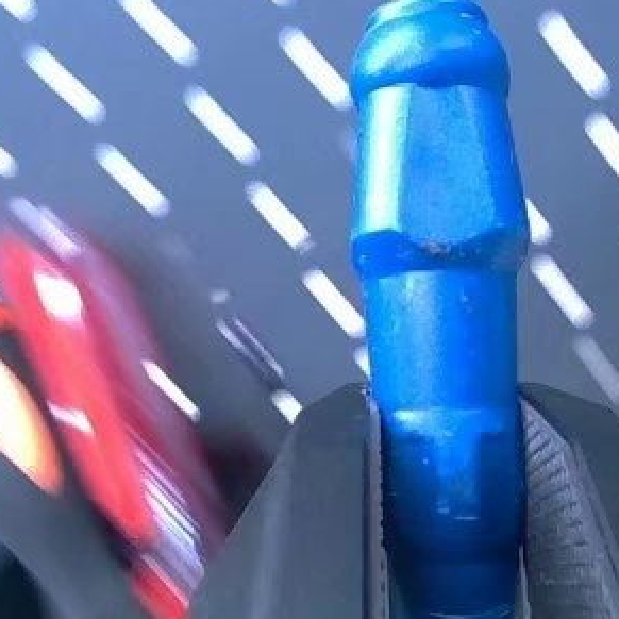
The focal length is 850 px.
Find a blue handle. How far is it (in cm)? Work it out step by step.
Location: (437, 354)
Opposite edges: (371, 394), (518, 391)
Size in pixels = √((518 - 371)² + (394 - 391)²) = 147 px
Physical size ≈ 1.6 cm
Depth = focal length · physical size / size in pixels = 850 · 1.6 / 147 = 9.3 cm
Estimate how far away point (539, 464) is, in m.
0.09
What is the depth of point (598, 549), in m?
0.07
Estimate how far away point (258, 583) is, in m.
0.07
